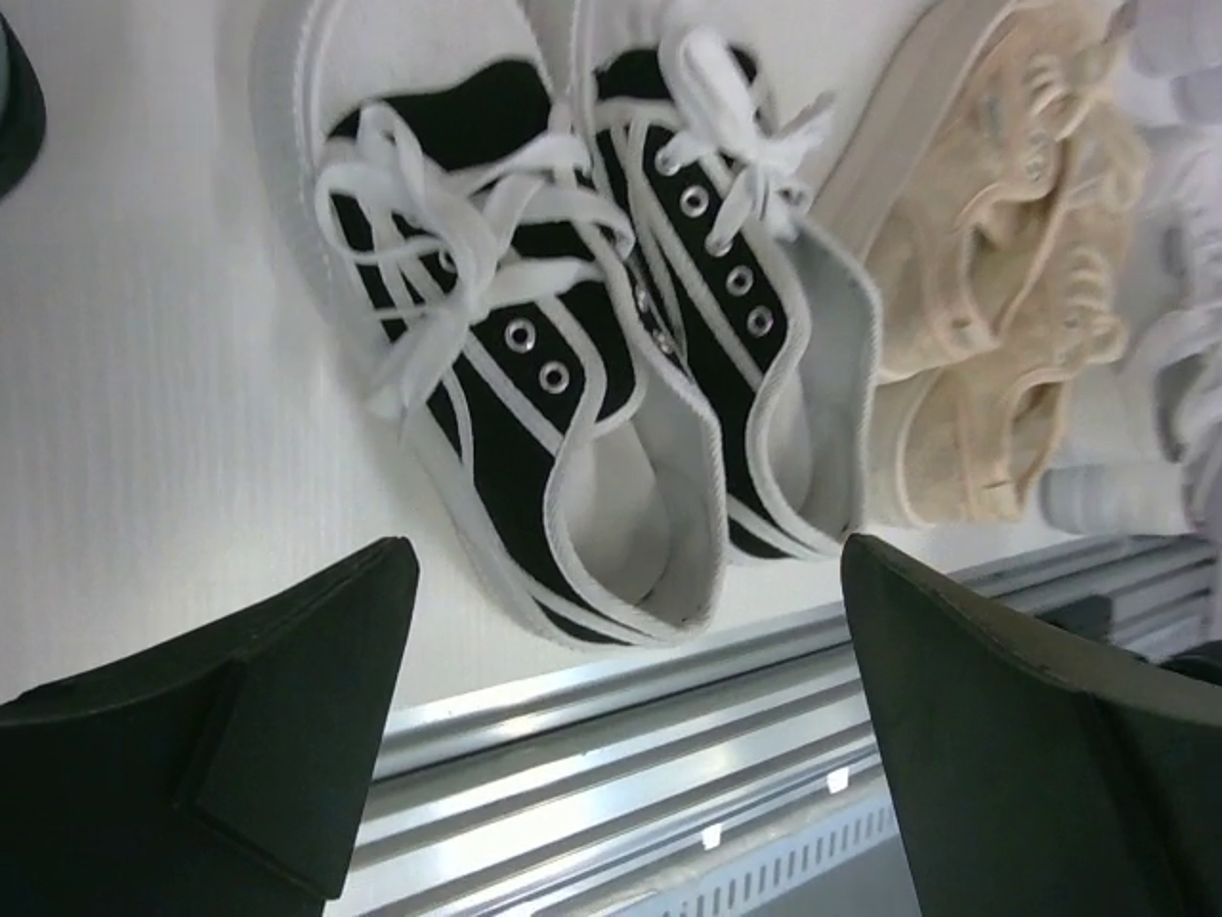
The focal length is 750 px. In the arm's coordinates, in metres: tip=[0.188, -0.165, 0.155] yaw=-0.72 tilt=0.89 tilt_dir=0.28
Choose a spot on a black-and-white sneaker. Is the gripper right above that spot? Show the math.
Black-and-white sneaker: at (455, 239)
Where the gripper would land: (430, 473)
Gap right in the picture ≈ -0.008 m (measured in the arm's xy plane; from this camera angle, the point appears right of the landing spot)
Gap up in the picture ≈ 0.069 m
Picture right, in the arm's axes = (cos(yaw), sin(yaw)) = (cos(-0.72), sin(-0.72)) = (0.752, -0.659)
Picture up, in the arm's axes = (-sin(yaw), cos(yaw)) = (0.659, 0.752)
Move = gap right × picture right + gap up × picture up = -0.008 × (0.752, -0.659) + 0.069 × (0.659, 0.752) = (0.039, 0.057) m
Target = tip + move = (0.188, -0.165) + (0.039, 0.057) = (0.227, -0.108) m
Length of the move = √(0.039² + 0.057²) = 0.069 m
Lined up (within 0.02 m)? 0.069 ≥ 0.02, so no
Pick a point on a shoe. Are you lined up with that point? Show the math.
Shoe: at (948, 211)
Where the gripper would land: (430, 473)
Gap right in the picture ≈ 0.200 m
Gap up in the picture ≈ 0.095 m
Picture right, in the arm's axes = (cos(yaw), sin(yaw)) = (cos(-0.72), sin(-0.72)) = (0.752, -0.659)
Picture up, in the arm's axes = (-sin(yaw), cos(yaw)) = (0.659, 0.752)
Move = gap right × picture right + gap up × picture up = 0.200 × (0.752, -0.659) + 0.095 × (0.659, 0.752) = (0.213, -0.060) m
Target = tip + move = (0.188, -0.165) + (0.213, -0.060) = (0.401, -0.225) m
Length of the move = √(0.213² + (-0.060)²) = 0.221 m
Lined up (within 0.02 m)? 0.221 ≥ 0.02, so no
